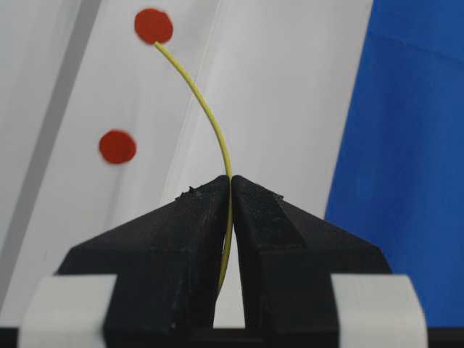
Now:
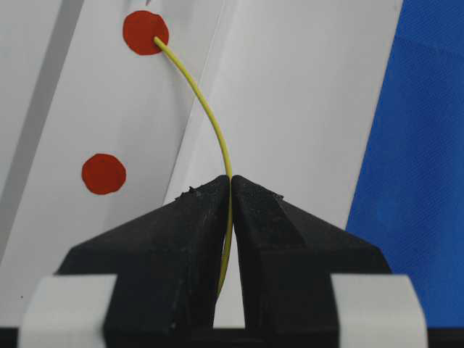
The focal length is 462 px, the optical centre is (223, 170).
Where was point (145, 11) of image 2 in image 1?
[153, 9]
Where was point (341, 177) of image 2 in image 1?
[323, 154]
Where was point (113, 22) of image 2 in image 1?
[125, 18]
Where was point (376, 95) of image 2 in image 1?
[352, 83]
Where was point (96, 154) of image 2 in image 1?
[111, 129]
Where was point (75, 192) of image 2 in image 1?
[93, 162]
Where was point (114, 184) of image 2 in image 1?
[126, 155]
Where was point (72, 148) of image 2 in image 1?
[91, 125]
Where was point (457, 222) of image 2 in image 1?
[427, 193]
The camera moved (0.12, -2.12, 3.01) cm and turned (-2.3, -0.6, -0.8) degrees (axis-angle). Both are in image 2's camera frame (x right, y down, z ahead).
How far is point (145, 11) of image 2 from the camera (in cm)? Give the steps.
Match in image 1: (153, 9)
Lens distortion: small
Corrected for the turn = (153, 9) rotated by (2.3, 0.6, 0.8) degrees = (159, -13)
Shift in y = -13 - 11 = -24 px
Pixels from centre = -13 - 170 = -183 px
Depth = (focal length × move down - pixels from centre × move ahead) / shift = (462 × (-2.12) - (-183) × 3.01) / (-24) = (-979.44 - (-550.83)) / (-24) = -428.61 / (-24) = 17.9 cm
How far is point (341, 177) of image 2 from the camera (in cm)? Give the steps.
Match in image 1: (323, 154)
Lens distortion: small
Corrected for the turn = (323, 154) rotated by (2.3, 0.6, 0.8) degrees = (329, 137)
Shift in y = 137 - 177 = -40 px
Pixels from centre = 137 - 170 = -33 px
Depth = (focal length × move down - pixels from centre × move ahead) / shift = (462 × (-2.12) - (-33) × 3.01) / (-40) = (-979.44 - (-99.33)) / (-40) = -880.11 / (-40) = 22.0 cm
